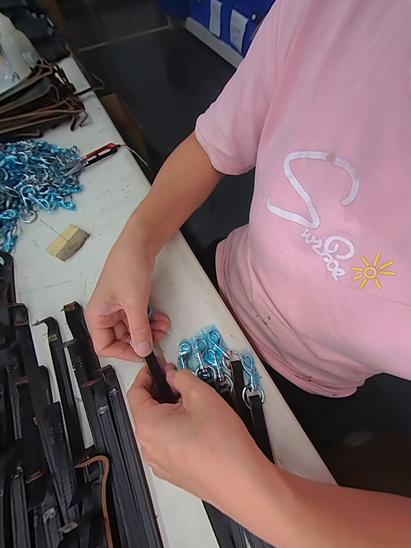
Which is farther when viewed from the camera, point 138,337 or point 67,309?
point 67,309

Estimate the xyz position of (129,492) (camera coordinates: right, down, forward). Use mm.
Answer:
(-70, 201, 205)

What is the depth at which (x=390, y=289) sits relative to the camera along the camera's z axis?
0.594 feet

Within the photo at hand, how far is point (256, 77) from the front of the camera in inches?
9.05

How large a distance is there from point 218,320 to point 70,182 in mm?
343

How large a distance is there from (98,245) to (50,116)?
1.049ft

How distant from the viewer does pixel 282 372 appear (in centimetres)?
37.6

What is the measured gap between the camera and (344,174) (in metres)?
0.190

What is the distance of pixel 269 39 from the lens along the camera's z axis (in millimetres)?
211

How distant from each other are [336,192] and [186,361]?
22.6 centimetres

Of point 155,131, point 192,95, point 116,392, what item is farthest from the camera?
point 192,95

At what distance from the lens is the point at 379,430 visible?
29.12 inches

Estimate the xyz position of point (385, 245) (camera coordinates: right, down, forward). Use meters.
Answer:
(0.147, -0.024, 0.182)

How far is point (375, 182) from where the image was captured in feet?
0.561

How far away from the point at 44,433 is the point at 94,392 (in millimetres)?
49

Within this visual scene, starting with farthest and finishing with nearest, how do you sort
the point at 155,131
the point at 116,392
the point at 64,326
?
the point at 155,131 > the point at 64,326 > the point at 116,392

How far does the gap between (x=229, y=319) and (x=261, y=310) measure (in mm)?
80

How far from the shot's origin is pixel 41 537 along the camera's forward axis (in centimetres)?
19.0

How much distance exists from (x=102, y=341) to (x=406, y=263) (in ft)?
0.913

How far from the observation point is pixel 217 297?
285 millimetres

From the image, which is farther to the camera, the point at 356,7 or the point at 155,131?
the point at 155,131

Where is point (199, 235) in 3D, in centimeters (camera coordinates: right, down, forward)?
(-1.3, -8.6, 49.3)

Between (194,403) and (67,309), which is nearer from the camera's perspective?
(194,403)
